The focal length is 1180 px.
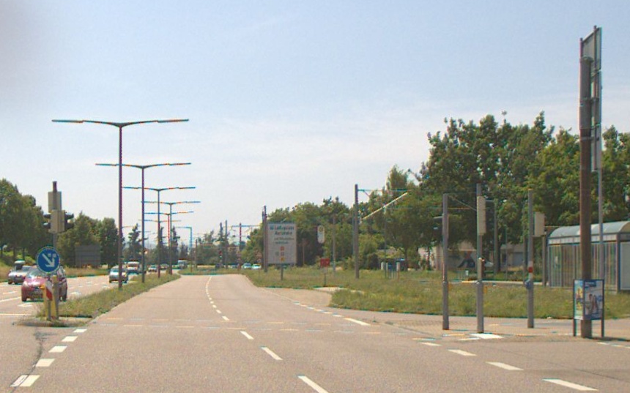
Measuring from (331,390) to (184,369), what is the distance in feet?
11.5

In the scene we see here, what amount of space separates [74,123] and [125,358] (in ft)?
148

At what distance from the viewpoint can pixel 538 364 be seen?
65.8 ft

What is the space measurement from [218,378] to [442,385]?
306cm

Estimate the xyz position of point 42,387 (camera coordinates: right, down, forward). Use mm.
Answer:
(-3489, 2335, 14858)

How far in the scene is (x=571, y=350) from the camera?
23288mm

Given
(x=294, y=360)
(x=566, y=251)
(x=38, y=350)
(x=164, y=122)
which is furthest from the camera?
(x=164, y=122)

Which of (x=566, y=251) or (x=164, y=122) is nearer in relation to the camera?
(x=566, y=251)

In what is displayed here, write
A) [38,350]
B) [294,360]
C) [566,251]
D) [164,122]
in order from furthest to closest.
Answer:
[164,122]
[566,251]
[38,350]
[294,360]

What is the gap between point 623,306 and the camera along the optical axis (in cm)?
4115

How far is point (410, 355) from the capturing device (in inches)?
847

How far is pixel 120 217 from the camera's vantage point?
2489 inches

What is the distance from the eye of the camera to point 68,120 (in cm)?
6326

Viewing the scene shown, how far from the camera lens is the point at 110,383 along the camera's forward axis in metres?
15.6

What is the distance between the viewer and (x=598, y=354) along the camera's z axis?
22.2m

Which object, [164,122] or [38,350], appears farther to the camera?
[164,122]

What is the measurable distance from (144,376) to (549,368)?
6.71 m

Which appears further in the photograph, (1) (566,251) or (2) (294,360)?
(1) (566,251)

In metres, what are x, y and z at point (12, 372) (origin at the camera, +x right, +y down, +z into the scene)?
(-4.40, 2.44, 16.80)

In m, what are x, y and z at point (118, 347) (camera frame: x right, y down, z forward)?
(-3.74, 2.73, 22.19)

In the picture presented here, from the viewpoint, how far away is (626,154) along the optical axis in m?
79.7

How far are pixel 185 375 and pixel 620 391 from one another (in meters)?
5.89

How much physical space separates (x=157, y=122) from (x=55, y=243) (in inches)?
1228
